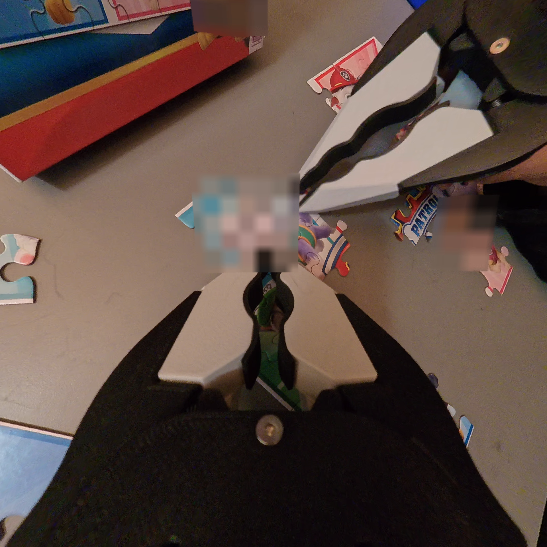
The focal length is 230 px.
### Looking at this photo, what's the depth of point (255, 64)? Round it.
18 centimeters

### Tell me which of point (340, 300) and point (373, 37) is more distant from the lens.
point (373, 37)

### What depth would a depth sensor at the camera report for point (530, 41)? Round it.
9 centimeters

### Would you say point (368, 303) lies more than 40 centimeters from where the camera is?
no

### Does point (200, 70) appear closer to the camera than point (13, 199) in this picture?
no

### how far apart point (200, 70) and point (255, 64)
Round it.
7 centimeters

### What is the Euclidean distance between point (13, 199) and point (373, 37)? Round it.
34 centimeters

